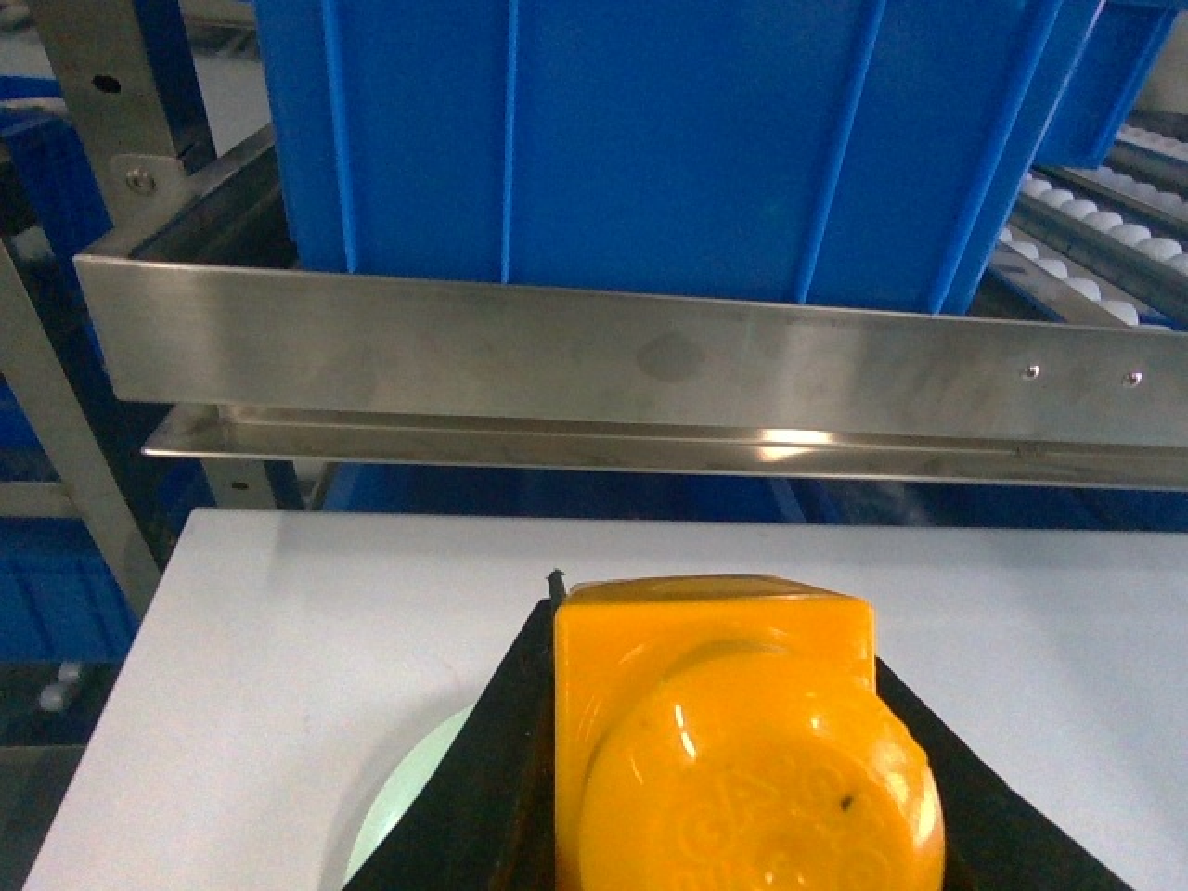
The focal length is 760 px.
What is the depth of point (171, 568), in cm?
41.0
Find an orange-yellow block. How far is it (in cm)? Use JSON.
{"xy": [732, 752], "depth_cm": 6.0}
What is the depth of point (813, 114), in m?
0.298
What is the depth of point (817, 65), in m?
0.288
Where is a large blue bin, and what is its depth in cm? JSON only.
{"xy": [761, 149], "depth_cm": 30.4}
